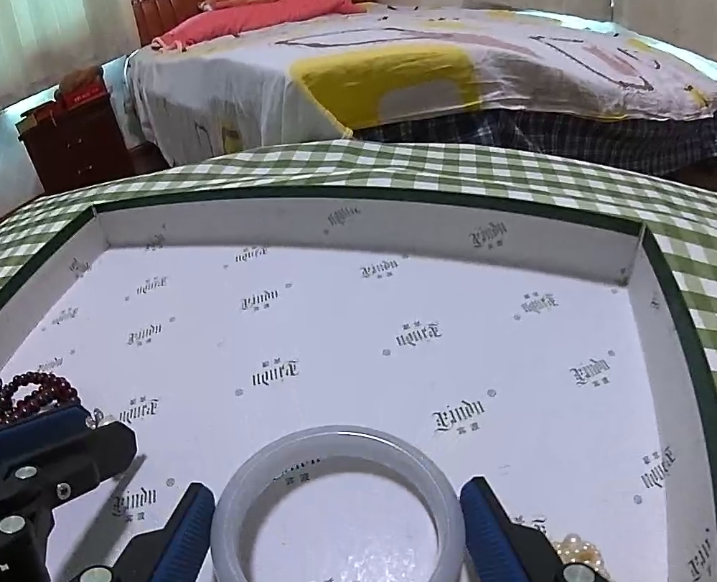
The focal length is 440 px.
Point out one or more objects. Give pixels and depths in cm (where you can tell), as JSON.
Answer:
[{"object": "white jade bangle", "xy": [335, 539]}, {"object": "bed", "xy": [423, 65], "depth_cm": 43.9}]

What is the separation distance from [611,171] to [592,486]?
0.353m

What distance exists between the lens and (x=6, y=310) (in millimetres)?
197

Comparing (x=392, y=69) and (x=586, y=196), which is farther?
(x=392, y=69)

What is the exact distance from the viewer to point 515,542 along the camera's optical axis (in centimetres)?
7.7

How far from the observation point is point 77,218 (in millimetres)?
250

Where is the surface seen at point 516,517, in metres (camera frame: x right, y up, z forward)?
(0.049, -0.066, 0.114)

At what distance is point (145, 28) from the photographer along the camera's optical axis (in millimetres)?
1787

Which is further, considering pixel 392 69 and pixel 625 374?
pixel 392 69

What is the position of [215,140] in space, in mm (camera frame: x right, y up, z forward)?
(-229, 259, 677)

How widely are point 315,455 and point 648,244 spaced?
0.564ft

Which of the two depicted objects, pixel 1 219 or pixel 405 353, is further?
pixel 1 219

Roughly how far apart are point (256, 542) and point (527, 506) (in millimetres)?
85

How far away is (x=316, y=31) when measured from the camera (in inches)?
28.37

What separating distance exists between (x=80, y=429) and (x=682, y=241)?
0.326 metres

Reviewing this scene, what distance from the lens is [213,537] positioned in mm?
98

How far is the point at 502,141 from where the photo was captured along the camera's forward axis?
512 mm

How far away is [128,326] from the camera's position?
20.3 centimetres
